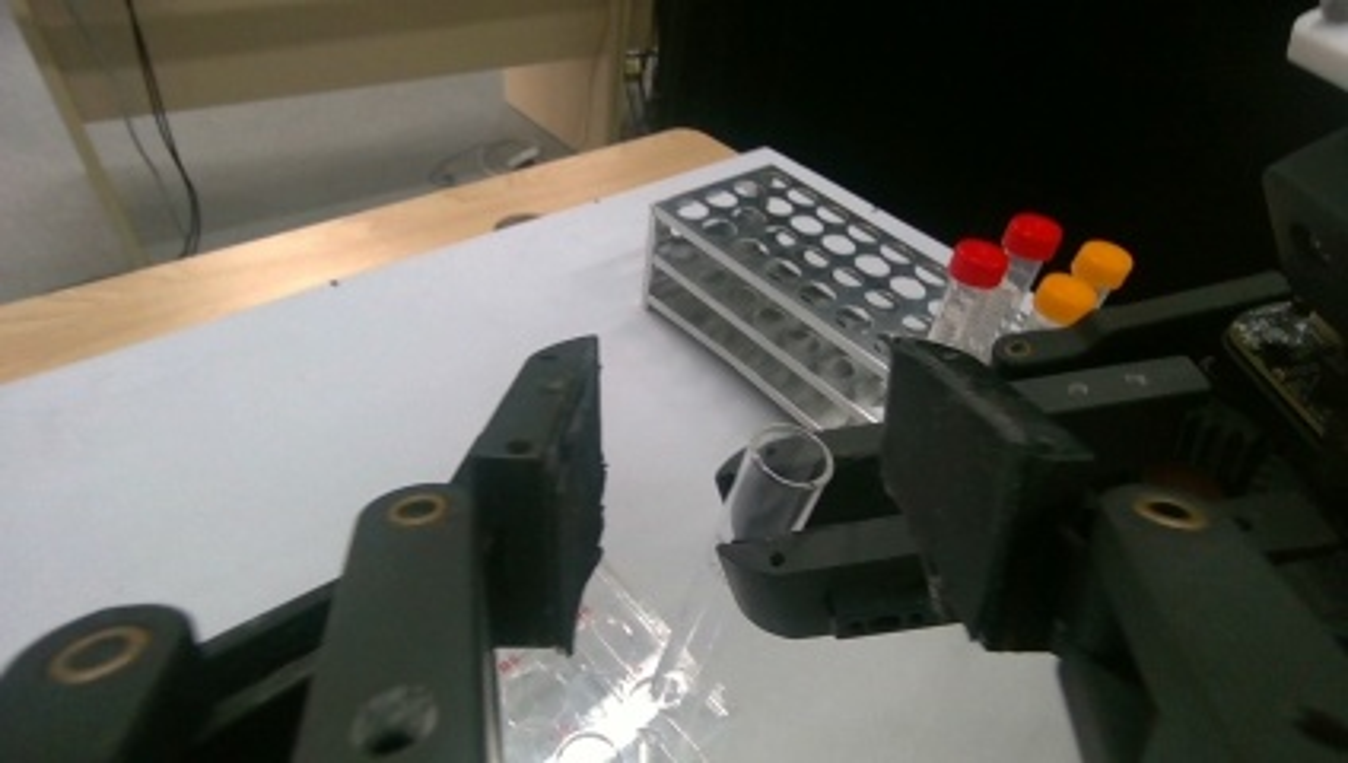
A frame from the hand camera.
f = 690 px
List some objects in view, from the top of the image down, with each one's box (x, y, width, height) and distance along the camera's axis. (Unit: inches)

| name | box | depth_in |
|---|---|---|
| test tube rack | [645, 165, 302, 264] | 14.2 |
| clear plastic bag | [496, 566, 232, 197] | 7.5 |

